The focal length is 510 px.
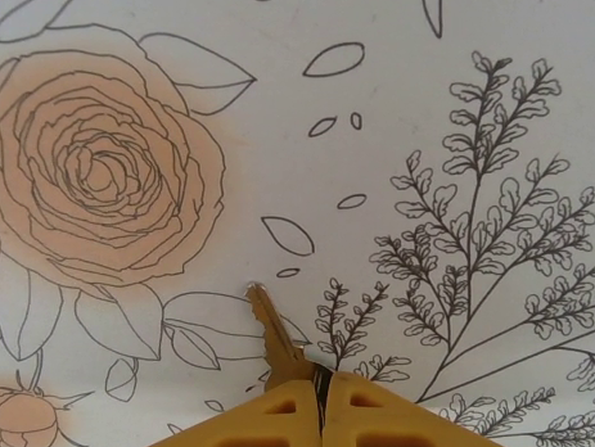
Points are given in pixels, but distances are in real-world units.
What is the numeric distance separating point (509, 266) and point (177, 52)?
0.061 m

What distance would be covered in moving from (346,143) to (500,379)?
2.16 inches

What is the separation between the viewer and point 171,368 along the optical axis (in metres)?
0.094

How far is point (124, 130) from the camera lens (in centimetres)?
7.4

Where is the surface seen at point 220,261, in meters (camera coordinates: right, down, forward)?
(-0.013, 0.006, 0.084)

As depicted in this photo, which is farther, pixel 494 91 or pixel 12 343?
pixel 12 343

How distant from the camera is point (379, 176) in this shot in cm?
7.7

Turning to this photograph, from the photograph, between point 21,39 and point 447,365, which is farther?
point 447,365

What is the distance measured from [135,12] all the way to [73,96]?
1.5 centimetres

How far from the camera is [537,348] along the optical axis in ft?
0.296

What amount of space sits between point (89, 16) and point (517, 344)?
0.086 m

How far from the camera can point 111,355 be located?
0.304 ft

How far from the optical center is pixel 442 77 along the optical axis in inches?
2.76

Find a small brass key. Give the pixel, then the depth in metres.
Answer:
(273, 332), 0.089 metres

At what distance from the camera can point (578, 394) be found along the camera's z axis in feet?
0.311

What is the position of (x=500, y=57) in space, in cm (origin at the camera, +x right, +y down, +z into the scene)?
(2.8, -2.3, 6.9)

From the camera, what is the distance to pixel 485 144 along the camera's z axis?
74 mm
